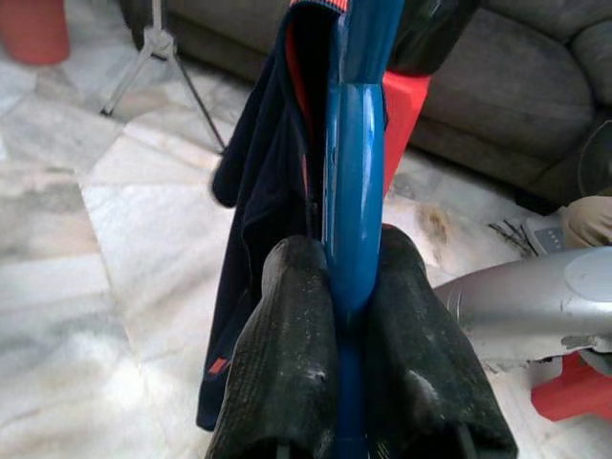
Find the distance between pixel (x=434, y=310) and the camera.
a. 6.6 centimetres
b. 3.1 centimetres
a. 6.6 centimetres
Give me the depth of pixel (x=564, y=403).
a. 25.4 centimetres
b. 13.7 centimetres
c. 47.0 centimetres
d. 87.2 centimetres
d. 87.2 centimetres
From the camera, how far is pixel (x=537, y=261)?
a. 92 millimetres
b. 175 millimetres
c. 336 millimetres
c. 336 millimetres
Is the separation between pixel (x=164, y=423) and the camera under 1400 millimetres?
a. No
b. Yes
b. Yes
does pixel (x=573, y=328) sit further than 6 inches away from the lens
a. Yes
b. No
a. Yes
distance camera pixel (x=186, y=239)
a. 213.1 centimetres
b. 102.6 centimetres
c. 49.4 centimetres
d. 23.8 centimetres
b. 102.6 centimetres
